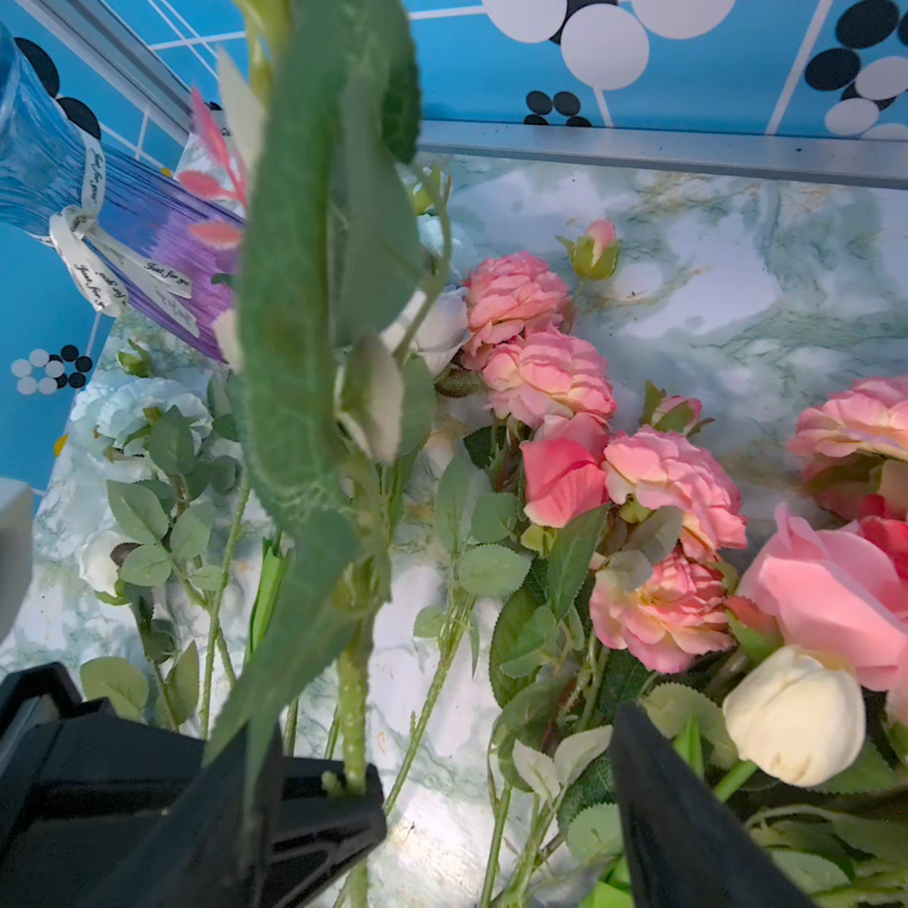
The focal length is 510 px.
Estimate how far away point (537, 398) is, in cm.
26.4
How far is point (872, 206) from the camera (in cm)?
27.7
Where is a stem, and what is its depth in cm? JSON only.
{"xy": [502, 808], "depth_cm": 27.8}
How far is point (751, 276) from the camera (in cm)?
29.3
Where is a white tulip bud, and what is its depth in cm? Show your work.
Location: (794, 707)
Endpoints: (772, 775), (819, 657)
Size in pixels = √((819 - 772)² + (775 - 657)²) = 127 px
True size ≈ 4.0 cm
Distance from the camera = focal length · true size / size in pixels = 510 · 4.0 / 127 = 16.1 cm
